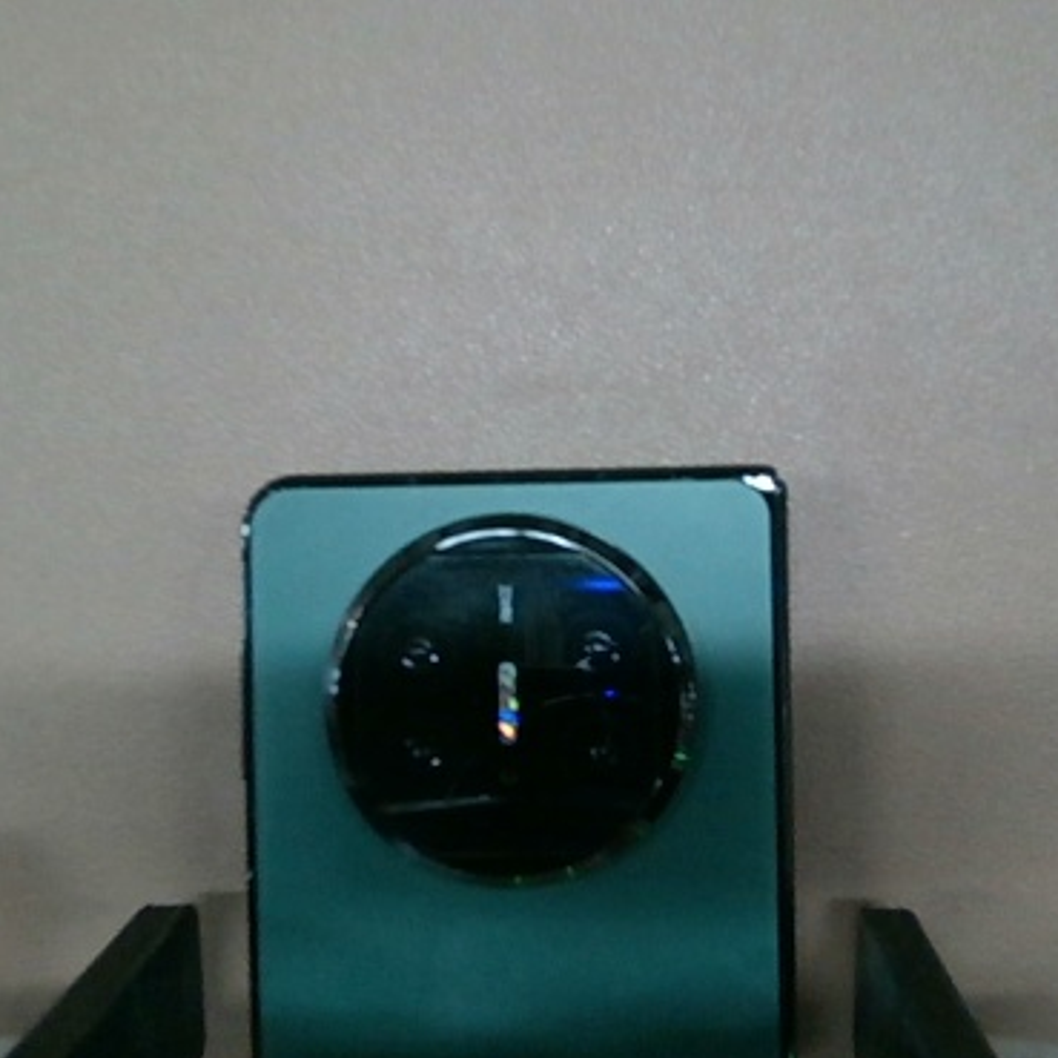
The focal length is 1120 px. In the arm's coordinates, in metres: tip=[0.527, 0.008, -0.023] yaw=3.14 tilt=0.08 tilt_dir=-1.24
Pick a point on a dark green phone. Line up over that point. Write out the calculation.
Dark green phone: pixel (523, 987)
Going straight down, the gripper lands at: (529, 934)
Gap right in the image ≈ 0.002 m
Gap up in the image ≈ 0.005 m (measured parallel to the ground, though from here the point appears below the landing spot)
Image right, in the arm's axes = (cos(yaw), sin(yaw)) = (cos(3.14), sin(3.14)) = (-1.000, 0.002)
Image up, in the arm's axes = (-sin(yaw), cos(yaw)) = (-0.002, -1.000)
Move = gap right × image right + gap up × image up = 0.002 × (-1.000, 0.002) + 0.005 × (-0.002, -1.000) = (-0.002, -0.005) m
Goal = tip + move = (0.527, 0.008) + (-0.002, -0.005) = (0.525, 0.003) m
Distance to move = √((-0.002)² + (-0.005)²) = 0.005 m
Lined up before the move (within 0.02 m)? 0.005 < 0.02, so yes
